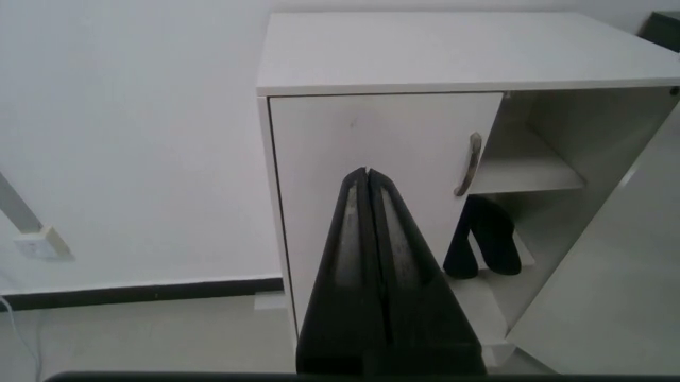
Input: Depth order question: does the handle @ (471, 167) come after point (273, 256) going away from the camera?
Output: no
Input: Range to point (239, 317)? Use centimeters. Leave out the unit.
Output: 96.2
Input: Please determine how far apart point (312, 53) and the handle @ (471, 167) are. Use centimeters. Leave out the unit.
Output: 22.5
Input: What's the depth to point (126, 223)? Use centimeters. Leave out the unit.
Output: 78.7
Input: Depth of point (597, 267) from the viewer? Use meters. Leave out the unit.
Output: 0.576
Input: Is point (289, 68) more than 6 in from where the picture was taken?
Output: yes
